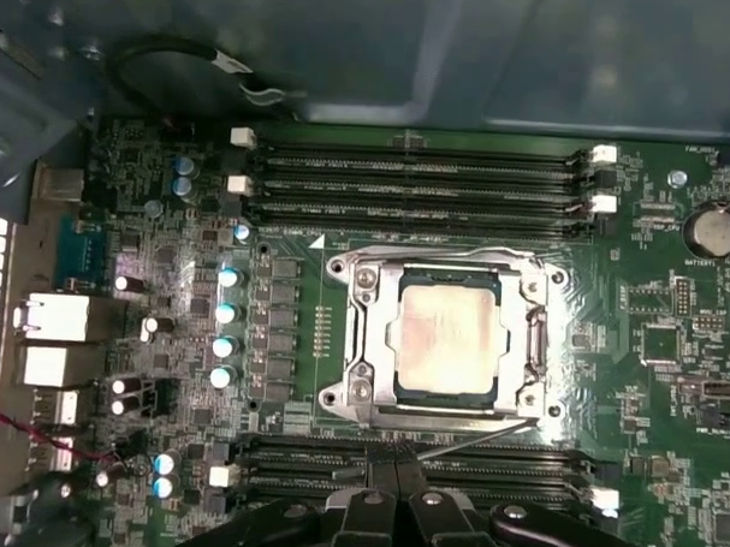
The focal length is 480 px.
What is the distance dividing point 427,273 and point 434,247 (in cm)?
1.2

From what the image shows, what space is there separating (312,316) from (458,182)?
0.278ft

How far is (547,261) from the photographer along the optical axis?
0.672 ft

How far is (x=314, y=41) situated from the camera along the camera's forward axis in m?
0.16

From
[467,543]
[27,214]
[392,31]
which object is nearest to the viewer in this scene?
[467,543]

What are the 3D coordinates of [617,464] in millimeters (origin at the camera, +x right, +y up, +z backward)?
(105, -80, -197)

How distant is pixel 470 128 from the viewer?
0.686 feet

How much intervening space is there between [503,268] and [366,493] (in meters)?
0.12

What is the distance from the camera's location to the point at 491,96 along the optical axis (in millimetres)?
184

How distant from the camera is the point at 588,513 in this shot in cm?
18.3

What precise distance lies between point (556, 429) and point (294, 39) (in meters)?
0.18

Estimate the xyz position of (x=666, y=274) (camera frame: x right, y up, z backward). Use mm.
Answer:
(130, -1, -204)

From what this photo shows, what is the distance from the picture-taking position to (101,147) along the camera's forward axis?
20.6cm

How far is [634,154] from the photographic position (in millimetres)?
209

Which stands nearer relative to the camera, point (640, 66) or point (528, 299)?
point (640, 66)

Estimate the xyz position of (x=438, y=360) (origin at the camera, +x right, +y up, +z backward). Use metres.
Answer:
(0.030, -0.035, -0.193)

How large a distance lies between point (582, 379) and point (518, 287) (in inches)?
1.88

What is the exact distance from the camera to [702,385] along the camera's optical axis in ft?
0.63

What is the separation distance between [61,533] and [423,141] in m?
0.22

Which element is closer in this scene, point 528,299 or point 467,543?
point 467,543

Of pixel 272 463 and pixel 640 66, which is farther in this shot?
pixel 272 463

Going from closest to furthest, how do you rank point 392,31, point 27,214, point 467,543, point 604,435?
point 467,543 < point 392,31 < point 27,214 < point 604,435

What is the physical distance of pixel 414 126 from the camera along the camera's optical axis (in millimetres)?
211
